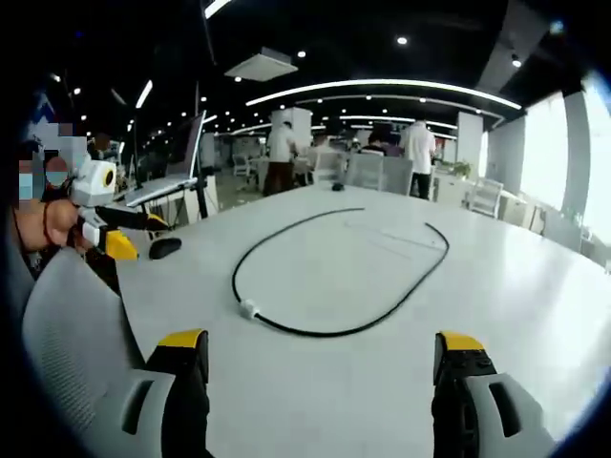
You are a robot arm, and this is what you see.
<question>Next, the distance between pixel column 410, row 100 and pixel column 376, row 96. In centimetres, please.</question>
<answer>~106.0 centimetres.</answer>
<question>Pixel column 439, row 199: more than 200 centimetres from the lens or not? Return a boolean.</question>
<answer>True</answer>
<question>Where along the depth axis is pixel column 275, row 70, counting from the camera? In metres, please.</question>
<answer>~2.386 metres.</answer>
